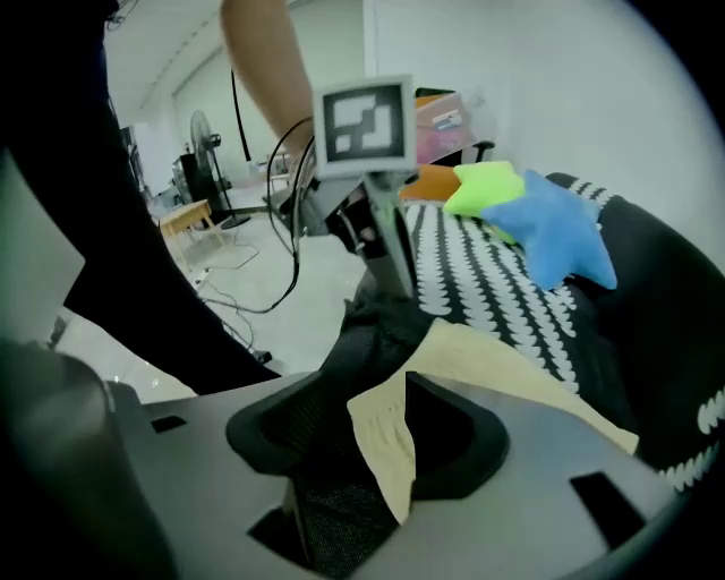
From where the picture was taken, point (312, 206) is about 4.9 inches away.
From where the picture was taken, point (347, 205) is about 4.7 inches away.
Along the camera's viewing axis, point (250, 155) is 63.7 inches out.
Between point (244, 253) and point (303, 287), the one that comes first in depth is point (303, 287).
The 3D distance between point (347, 205) and point (250, 155) comes to 105.2 inches.
The range from the camera to point (227, 282) is 37.5 inches.
The camera is separated from point (330, 143) by 3.5 inches.
